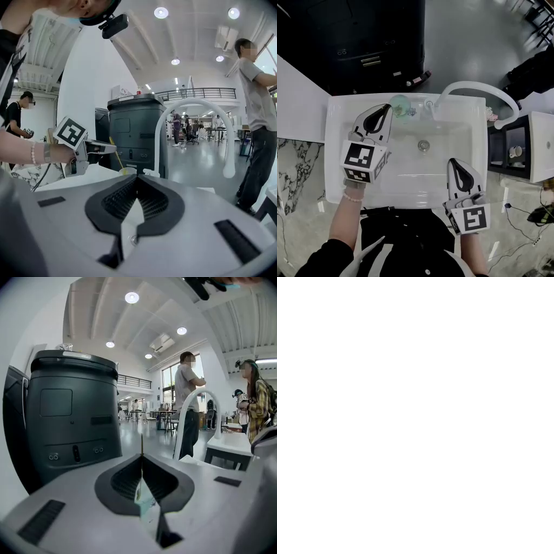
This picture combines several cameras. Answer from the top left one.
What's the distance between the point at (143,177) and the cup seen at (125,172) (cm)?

Approximately 26.7 cm.

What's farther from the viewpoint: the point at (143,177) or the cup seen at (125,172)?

The cup seen at (125,172).

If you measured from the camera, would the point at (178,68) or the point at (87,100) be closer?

The point at (87,100).

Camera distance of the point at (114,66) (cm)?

Approximately 182.4 cm.

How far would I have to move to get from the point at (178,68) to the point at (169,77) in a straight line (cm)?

Approximately 80.6 cm.

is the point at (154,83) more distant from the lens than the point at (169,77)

Yes.

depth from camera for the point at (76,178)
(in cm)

Approximately 37.5 cm.

